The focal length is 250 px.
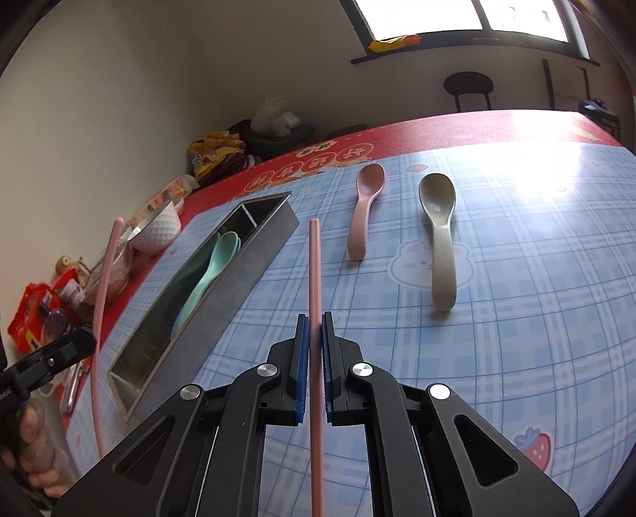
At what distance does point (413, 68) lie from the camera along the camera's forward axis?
79.6 centimetres

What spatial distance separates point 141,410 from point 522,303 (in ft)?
0.94

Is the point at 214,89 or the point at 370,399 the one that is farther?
the point at 214,89

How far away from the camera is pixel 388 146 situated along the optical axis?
1.221ft

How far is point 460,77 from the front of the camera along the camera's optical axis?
2.279ft

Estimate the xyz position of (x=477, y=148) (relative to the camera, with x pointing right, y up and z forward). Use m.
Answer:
(0.231, 0.162, 0.260)

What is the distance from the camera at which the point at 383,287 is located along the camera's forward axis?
6.91 inches

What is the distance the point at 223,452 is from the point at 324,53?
1334 millimetres

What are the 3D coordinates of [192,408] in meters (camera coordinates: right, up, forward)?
(-0.035, -0.042, 0.056)

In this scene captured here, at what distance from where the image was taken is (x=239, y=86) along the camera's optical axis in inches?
41.55

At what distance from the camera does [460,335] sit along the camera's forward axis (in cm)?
12.3

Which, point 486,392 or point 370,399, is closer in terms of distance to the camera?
point 370,399

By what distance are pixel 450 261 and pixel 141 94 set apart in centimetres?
126.7

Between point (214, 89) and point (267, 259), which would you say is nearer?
point (267, 259)

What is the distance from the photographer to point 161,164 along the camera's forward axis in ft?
2.75

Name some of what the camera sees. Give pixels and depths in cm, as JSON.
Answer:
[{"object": "tray", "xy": [239, 271], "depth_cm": 22.1}]

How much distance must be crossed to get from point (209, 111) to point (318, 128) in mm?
612

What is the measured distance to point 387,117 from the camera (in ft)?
3.33
